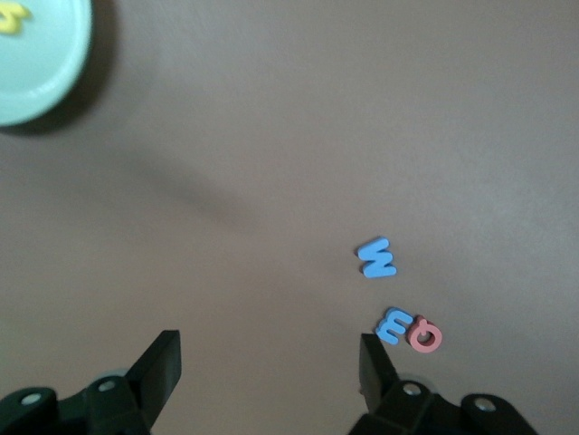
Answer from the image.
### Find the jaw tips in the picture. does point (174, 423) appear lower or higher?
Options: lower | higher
lower

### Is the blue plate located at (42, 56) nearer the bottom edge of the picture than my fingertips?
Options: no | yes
no

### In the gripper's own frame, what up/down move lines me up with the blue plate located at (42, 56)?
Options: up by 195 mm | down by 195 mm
up by 195 mm

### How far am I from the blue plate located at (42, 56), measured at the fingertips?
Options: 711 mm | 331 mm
331 mm

